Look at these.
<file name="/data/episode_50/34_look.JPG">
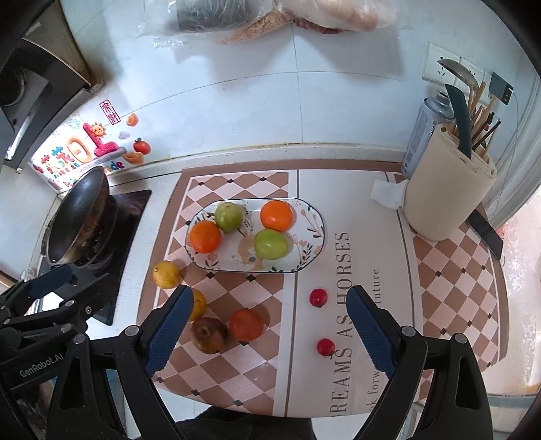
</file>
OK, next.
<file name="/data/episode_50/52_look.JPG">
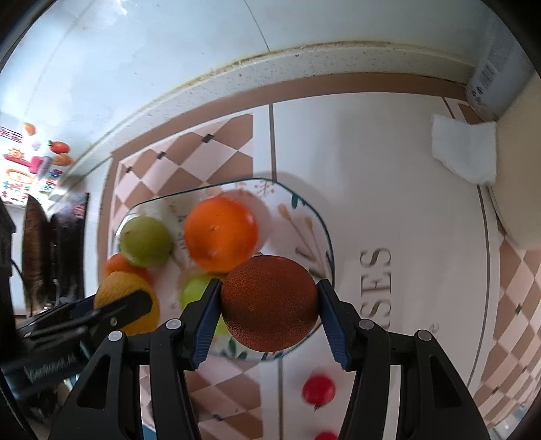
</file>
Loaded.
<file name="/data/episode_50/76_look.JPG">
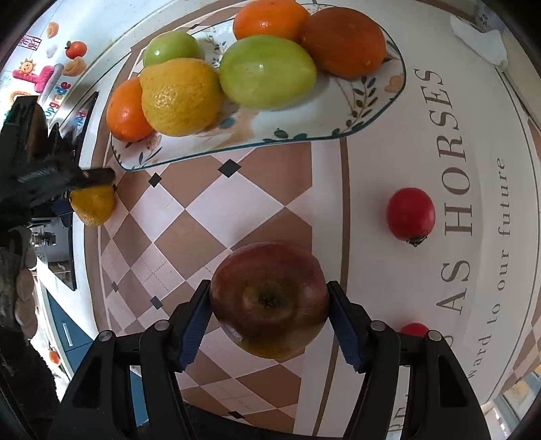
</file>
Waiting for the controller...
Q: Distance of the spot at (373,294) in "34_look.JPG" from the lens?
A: 0.329 m.
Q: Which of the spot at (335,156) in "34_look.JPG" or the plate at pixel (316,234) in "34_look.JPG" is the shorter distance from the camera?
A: I'd say the plate at pixel (316,234) in "34_look.JPG".
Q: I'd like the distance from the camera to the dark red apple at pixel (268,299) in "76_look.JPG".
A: Maybe 0.081 m.
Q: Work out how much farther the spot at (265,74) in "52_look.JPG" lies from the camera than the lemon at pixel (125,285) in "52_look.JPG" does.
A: I'd say 0.068 m.
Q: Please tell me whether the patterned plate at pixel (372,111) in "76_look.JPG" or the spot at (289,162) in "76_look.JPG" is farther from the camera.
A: The spot at (289,162) in "76_look.JPG", I'd say.
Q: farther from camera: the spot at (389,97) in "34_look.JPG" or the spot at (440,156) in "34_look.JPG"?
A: The spot at (389,97) in "34_look.JPG" is the farther one.
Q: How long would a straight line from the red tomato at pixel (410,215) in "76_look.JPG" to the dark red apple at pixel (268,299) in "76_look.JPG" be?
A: Close to 0.085 m.
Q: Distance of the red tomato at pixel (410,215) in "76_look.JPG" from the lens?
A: Approximately 0.094 m.
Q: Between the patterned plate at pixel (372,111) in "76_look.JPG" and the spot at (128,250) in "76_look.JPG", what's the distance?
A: Somewhere around 0.247 m.
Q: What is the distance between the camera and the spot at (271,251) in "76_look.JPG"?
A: It's 0.093 m away.
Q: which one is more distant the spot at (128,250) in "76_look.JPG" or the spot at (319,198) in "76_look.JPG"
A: The spot at (128,250) in "76_look.JPG", it's more distant.
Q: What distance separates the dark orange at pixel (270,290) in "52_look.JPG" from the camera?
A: It's roughly 0.093 m from the lens.
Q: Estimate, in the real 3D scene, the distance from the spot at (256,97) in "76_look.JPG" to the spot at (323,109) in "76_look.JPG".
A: It comes to 0.047 m.
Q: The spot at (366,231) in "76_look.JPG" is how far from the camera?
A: It's about 0.123 m away.
